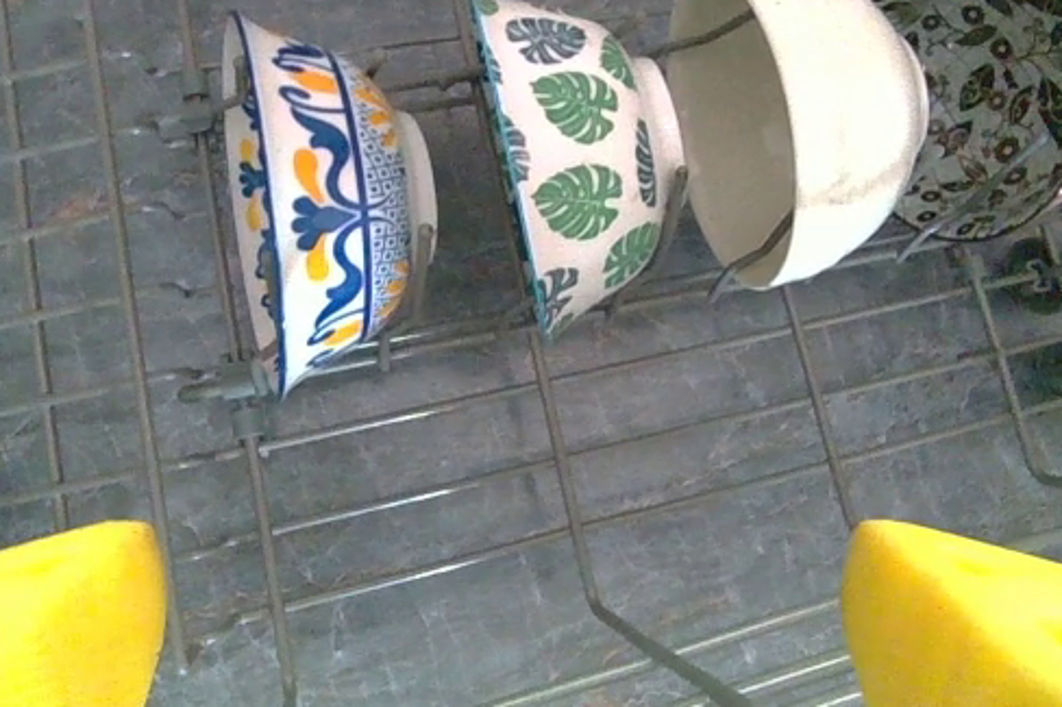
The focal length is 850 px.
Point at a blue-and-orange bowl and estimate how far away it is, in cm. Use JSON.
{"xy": [320, 229], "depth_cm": 22.8}
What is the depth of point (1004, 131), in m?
0.352
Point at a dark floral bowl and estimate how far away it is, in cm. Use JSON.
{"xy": [995, 88], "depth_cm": 35.4}
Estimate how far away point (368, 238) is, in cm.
23.9
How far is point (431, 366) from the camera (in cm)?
35.0
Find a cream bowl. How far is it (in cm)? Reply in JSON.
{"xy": [799, 109], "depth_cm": 24.7}
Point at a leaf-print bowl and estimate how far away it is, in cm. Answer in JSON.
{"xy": [571, 153], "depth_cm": 24.1}
